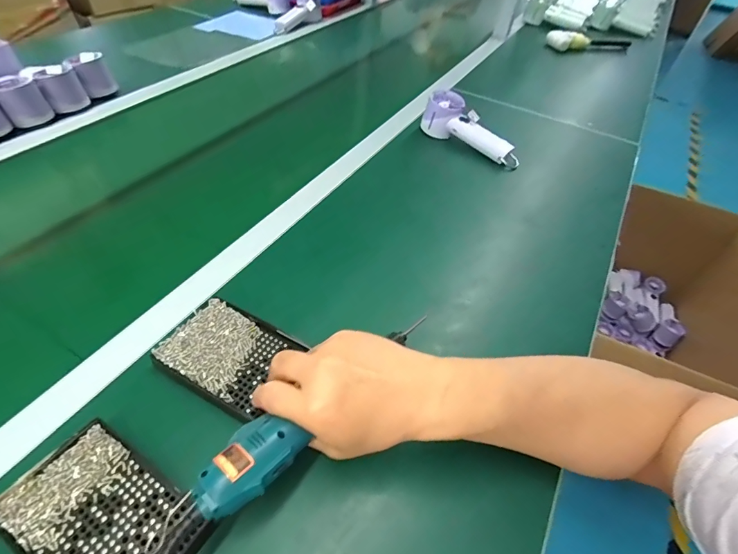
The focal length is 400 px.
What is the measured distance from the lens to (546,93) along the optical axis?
1.197 metres

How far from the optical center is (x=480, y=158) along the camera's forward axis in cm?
71.3

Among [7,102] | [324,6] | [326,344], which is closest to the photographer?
[326,344]

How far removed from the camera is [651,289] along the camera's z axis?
143.9cm

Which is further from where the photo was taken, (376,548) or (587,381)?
(587,381)

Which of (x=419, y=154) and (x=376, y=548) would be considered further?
(x=419, y=154)

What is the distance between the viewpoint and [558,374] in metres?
0.341

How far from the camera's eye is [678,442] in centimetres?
33.3

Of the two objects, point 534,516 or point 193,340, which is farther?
point 193,340

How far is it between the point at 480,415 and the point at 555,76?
120.9cm

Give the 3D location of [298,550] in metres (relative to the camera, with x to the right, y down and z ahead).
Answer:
(-0.054, 0.207, 0.305)

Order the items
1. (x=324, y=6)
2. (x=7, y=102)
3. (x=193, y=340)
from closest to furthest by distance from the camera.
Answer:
(x=193, y=340) → (x=7, y=102) → (x=324, y=6)

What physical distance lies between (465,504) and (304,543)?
130mm

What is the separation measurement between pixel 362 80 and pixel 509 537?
1.464 meters

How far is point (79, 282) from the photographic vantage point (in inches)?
42.62

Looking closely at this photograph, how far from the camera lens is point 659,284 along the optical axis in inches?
55.70

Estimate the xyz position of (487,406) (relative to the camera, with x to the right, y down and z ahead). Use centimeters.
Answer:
(8.7, 9.5, 29.7)

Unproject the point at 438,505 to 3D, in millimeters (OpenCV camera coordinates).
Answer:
(56, 183, 323)

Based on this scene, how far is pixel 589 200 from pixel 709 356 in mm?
1138

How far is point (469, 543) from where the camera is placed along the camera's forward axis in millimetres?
313

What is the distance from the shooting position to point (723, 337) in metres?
1.278

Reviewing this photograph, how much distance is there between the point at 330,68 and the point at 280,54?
0.211 meters

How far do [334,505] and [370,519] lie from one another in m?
0.030
